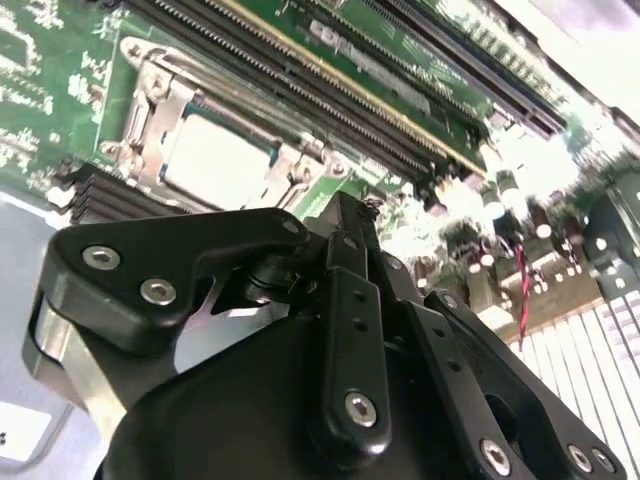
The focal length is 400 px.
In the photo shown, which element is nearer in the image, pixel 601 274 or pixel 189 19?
pixel 189 19

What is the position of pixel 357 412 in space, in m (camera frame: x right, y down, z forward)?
(0.006, 0.028, 0.062)

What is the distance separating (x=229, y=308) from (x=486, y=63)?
4.43 inches

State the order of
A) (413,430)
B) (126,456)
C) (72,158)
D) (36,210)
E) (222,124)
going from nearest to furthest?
(126,456) < (413,430) < (222,124) < (72,158) < (36,210)

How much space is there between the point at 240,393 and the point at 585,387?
155 mm

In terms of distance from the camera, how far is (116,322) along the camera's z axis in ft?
0.217

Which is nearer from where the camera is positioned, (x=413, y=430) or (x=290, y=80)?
(x=413, y=430)

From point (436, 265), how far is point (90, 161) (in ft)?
0.614

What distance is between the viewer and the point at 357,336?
0.257 ft

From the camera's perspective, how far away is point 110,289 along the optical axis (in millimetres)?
66

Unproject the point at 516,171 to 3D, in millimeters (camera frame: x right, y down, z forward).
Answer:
(84, -28, 167)

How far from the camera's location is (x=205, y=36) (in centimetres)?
14.2

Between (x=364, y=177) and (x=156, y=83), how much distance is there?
3.71 inches

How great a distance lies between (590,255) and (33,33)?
0.818ft

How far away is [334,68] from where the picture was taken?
11.3cm

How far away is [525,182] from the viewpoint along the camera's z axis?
170mm

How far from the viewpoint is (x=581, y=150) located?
0.512 feet

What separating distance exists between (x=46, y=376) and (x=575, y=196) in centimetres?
19.7

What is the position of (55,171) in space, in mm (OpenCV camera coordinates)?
(-138, -35, 205)

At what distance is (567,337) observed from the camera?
0.172 m

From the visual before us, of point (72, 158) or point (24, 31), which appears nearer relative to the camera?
point (24, 31)

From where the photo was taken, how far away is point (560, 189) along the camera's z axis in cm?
17.0

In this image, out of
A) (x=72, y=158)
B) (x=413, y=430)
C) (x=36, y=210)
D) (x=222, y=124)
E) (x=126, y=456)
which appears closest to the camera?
(x=126, y=456)
